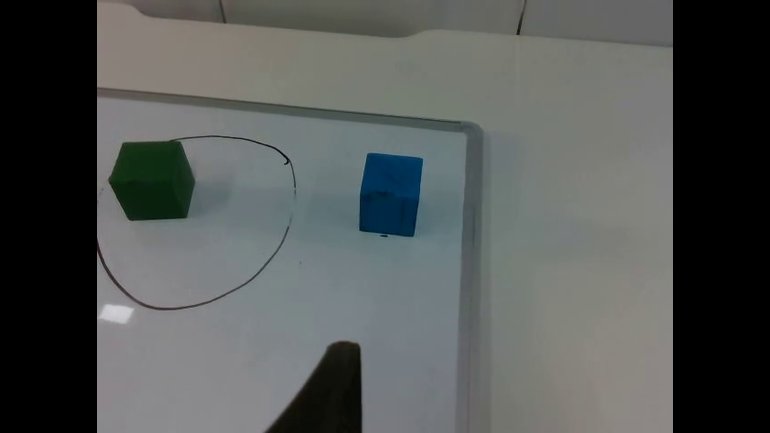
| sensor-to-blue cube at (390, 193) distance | 0.445 metres |
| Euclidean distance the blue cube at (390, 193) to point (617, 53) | 0.415 metres |
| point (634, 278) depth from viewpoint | 0.460 metres |
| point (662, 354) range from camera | 0.414 metres |
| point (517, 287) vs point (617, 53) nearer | point (517, 287) |
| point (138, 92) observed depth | 0.610 metres |
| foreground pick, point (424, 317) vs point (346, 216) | point (424, 317) |
